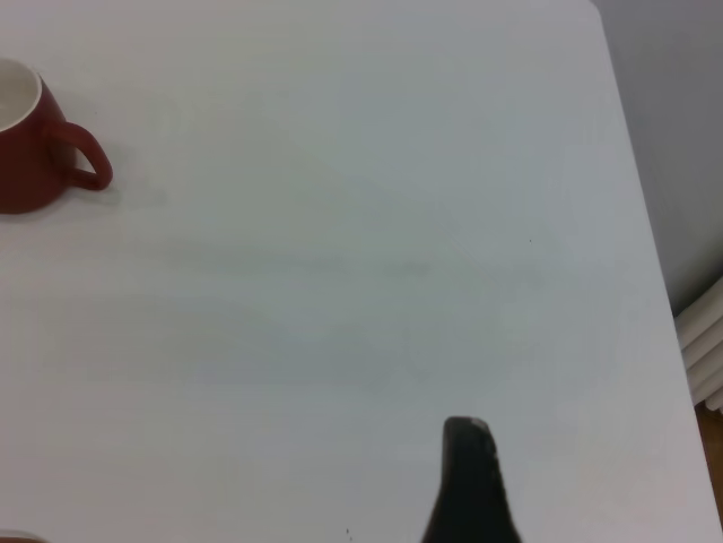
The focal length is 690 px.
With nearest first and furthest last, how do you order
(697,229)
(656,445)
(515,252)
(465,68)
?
(656,445) → (515,252) → (465,68) → (697,229)

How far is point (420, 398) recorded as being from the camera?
19.46 inches

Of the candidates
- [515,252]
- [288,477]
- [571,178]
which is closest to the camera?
[288,477]

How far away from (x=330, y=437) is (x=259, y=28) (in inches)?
15.91

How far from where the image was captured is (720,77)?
0.783 metres

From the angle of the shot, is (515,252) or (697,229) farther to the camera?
(697,229)

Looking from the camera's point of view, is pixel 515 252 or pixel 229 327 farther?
pixel 515 252

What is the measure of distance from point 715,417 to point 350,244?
1018mm

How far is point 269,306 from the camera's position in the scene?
0.519 metres

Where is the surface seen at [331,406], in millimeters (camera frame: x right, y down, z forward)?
(-17, 91, 485)

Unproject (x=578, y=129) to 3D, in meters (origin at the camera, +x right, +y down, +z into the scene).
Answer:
(0.206, -0.136, 0.637)

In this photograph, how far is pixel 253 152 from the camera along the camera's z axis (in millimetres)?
590

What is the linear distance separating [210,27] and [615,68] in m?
0.445

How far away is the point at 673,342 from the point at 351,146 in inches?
12.06

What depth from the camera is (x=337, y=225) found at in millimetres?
561

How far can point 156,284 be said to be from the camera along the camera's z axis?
1.705ft

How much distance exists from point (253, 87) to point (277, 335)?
0.248m

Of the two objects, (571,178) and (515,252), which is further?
(571,178)

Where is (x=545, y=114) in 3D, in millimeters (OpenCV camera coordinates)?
(176, -151, 642)

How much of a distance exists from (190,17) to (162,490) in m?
0.443

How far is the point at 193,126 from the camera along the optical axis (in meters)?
0.599

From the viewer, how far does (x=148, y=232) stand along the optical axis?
542 mm

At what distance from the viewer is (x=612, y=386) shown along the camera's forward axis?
0.513 m
